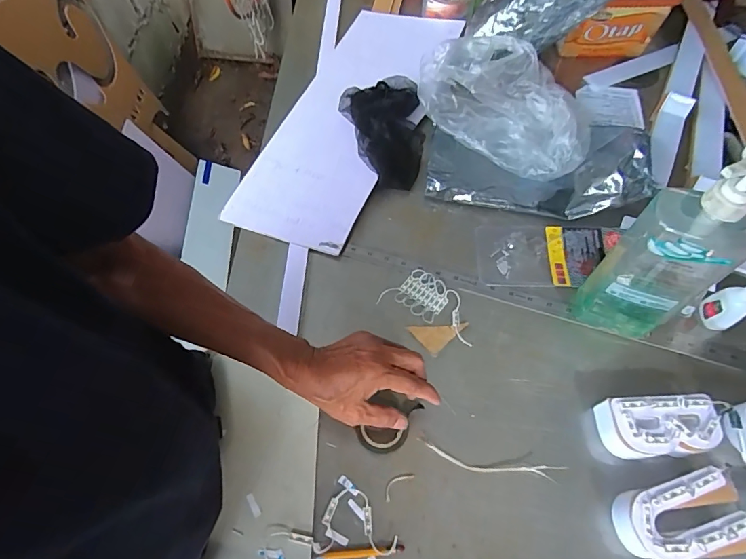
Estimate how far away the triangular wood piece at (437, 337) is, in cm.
57.5
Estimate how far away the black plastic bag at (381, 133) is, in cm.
72.8
